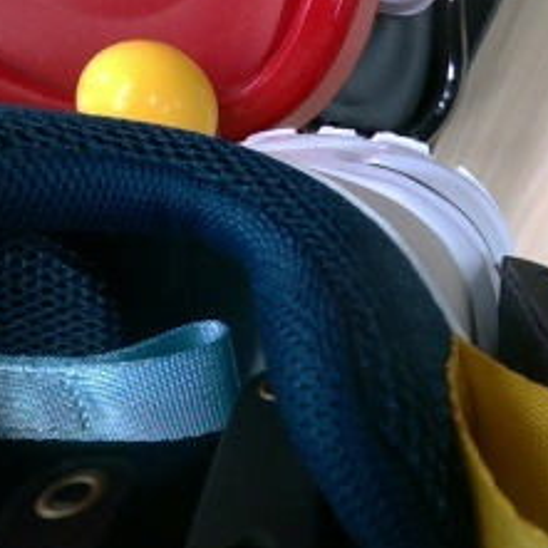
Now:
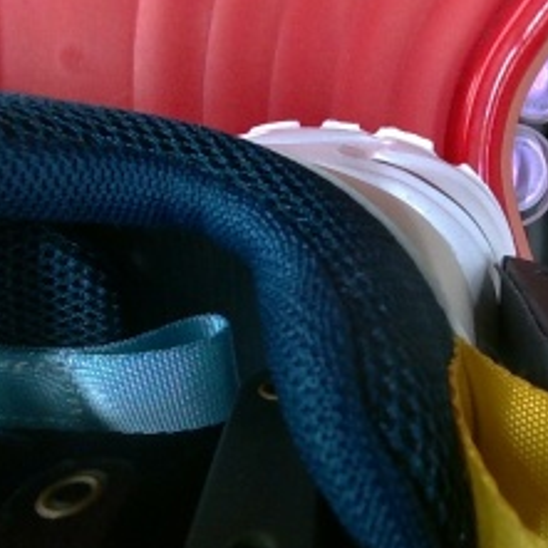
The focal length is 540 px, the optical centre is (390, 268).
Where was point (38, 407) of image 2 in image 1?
moved
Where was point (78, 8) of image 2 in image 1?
out of view
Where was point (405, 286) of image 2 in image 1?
on the gripper
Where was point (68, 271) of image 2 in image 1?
moved
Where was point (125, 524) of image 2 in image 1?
on the gripper
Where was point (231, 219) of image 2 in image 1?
moved
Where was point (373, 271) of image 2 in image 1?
on the gripper
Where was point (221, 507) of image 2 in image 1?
on the gripper
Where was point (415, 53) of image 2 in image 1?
out of view
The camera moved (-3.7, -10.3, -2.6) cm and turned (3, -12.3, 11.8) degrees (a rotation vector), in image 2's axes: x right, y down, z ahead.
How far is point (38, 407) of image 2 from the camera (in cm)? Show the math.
In image 1: it moved, so can't triangulate
Depth by eye ≈ 8.5 cm
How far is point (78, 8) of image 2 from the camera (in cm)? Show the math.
In image 1: out of view, so can't triangulate
Depth by eye ≈ 14.4 cm
